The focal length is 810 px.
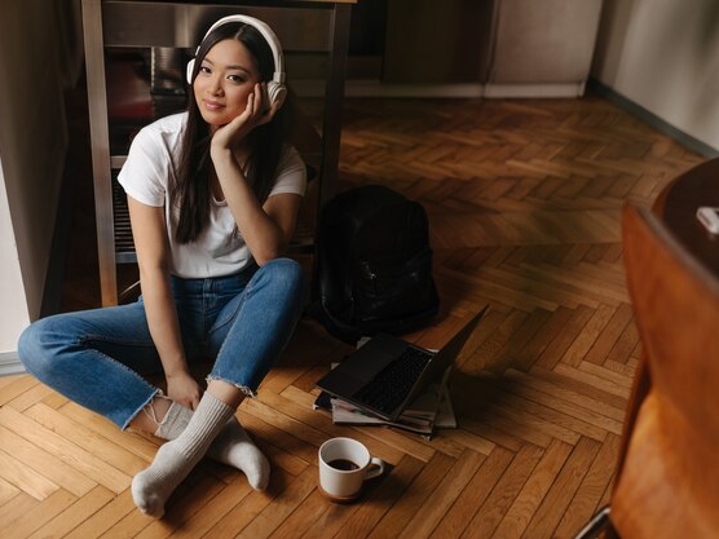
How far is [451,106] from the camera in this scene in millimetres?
3805

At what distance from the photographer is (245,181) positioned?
156 centimetres

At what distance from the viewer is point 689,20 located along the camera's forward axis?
3.46 meters

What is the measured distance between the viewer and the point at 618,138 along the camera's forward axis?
351 centimetres

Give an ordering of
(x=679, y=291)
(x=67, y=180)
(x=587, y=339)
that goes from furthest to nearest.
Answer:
(x=67, y=180) → (x=587, y=339) → (x=679, y=291)

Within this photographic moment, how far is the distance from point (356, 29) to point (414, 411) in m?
2.46

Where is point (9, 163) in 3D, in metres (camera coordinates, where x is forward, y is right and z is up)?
(1.59, -0.69, 0.21)

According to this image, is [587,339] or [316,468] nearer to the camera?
[316,468]

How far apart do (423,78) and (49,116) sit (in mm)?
1913

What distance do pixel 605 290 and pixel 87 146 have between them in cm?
185

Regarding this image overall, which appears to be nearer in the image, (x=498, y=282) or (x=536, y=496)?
(x=536, y=496)

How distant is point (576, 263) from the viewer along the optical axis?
241cm

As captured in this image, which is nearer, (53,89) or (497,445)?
(497,445)

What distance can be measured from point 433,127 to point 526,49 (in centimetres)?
69

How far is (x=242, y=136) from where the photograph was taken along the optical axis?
5.13 ft

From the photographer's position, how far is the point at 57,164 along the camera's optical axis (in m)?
2.44

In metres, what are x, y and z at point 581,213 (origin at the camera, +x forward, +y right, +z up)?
(2.75, 0.75, 0.19)

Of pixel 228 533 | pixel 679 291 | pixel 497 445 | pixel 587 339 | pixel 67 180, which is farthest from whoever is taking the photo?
pixel 67 180

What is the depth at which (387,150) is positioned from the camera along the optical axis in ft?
10.4

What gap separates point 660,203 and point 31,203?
53.5 inches

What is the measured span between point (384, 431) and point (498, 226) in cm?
113

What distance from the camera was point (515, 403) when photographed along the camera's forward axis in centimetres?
176

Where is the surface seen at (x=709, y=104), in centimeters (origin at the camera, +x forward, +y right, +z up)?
(336, 145, 68)
